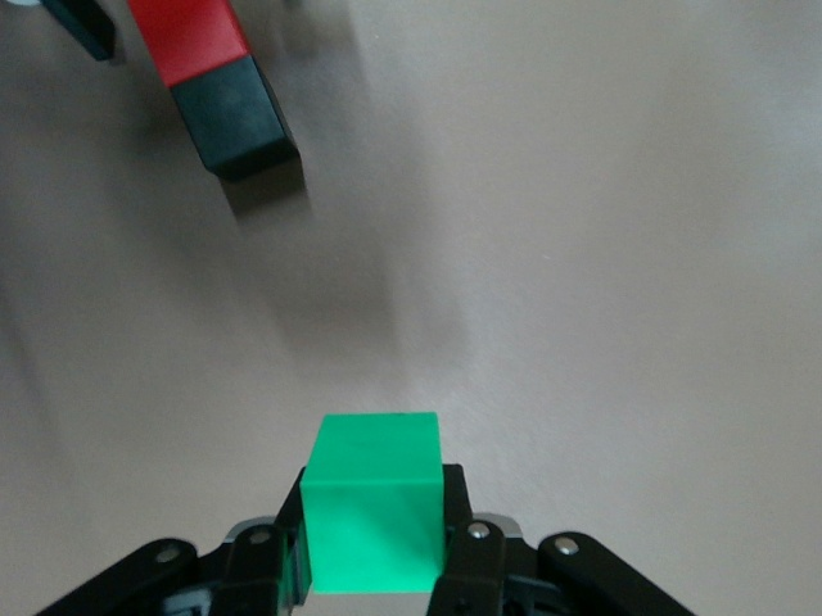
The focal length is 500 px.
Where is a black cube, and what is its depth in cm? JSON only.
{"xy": [239, 121], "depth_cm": 19.6}
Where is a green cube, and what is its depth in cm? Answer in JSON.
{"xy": [375, 499], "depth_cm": 11.8}
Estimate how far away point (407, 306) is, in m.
0.241
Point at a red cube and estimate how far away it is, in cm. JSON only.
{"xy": [190, 39], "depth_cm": 19.1}
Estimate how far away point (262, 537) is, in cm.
11.5
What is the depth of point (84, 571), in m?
0.243
